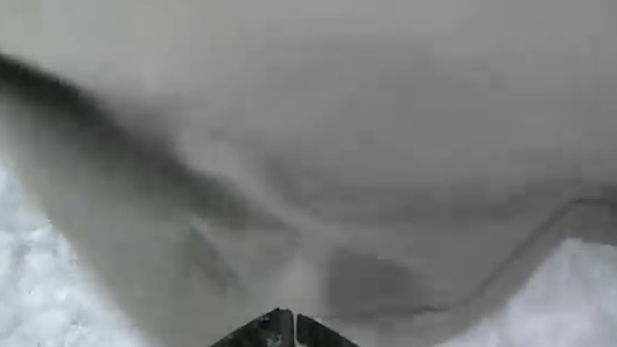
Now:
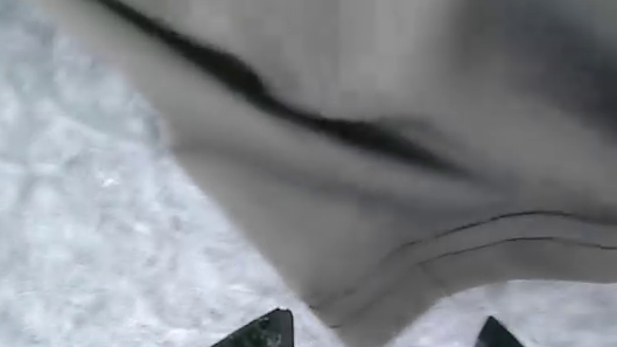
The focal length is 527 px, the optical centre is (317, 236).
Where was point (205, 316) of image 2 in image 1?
out of view
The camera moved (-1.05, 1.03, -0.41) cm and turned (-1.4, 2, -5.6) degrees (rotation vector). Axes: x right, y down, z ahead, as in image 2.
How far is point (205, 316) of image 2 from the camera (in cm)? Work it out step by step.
Same point in image 1: out of view, so can't triangulate
Depth ≈ 17.4 cm
